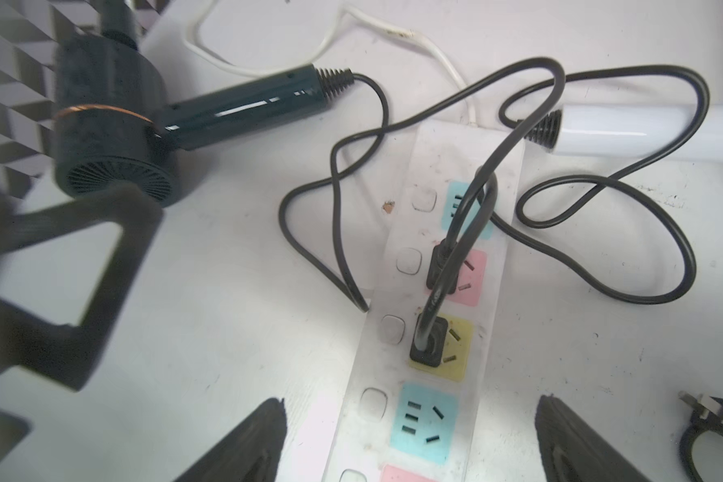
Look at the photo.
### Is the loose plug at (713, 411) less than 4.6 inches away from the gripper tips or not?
No

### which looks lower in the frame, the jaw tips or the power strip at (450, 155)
The jaw tips are lower in the frame.

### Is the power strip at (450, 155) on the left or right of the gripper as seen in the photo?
Right, judging by the image.

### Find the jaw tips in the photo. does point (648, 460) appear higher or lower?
In the photo, point (648, 460) appears lower than the jaw tips.

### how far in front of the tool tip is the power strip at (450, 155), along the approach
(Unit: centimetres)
14.3 centimetres forward.

